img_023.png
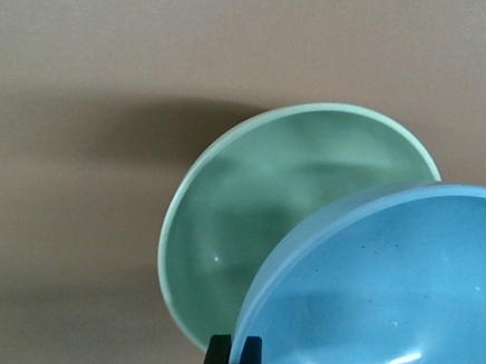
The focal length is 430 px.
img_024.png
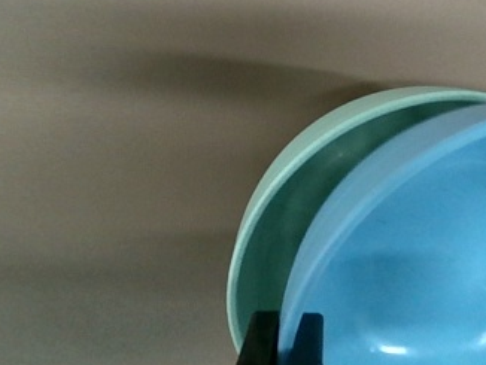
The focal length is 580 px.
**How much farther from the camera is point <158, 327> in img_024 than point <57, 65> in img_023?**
5.7 cm

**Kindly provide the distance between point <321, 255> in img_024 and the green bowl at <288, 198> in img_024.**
6.8 cm

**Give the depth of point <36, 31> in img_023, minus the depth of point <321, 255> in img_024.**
5.1 cm

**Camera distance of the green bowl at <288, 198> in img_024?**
20.5 cm

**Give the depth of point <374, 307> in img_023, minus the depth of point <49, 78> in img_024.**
-2.7 cm

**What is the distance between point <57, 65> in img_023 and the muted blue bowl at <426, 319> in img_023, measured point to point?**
19.1 cm

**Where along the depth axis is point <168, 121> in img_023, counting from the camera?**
21.2 cm

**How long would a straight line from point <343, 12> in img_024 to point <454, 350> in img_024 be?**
12.0 cm

